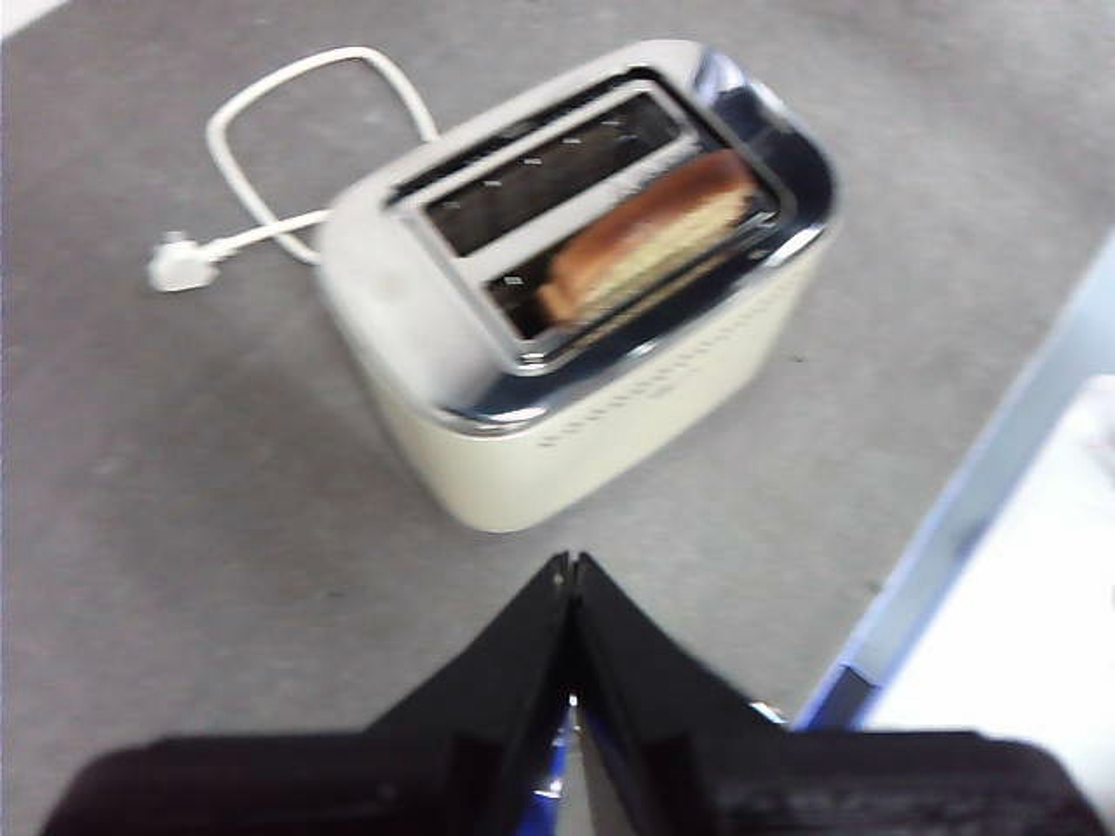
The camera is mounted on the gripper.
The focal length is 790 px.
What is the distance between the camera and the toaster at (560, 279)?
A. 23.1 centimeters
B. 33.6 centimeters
B

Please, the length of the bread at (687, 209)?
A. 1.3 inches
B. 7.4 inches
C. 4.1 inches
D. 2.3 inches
C

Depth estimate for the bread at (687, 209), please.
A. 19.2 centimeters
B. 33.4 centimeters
B

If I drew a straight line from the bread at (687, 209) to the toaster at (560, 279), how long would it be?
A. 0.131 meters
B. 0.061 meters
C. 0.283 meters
B

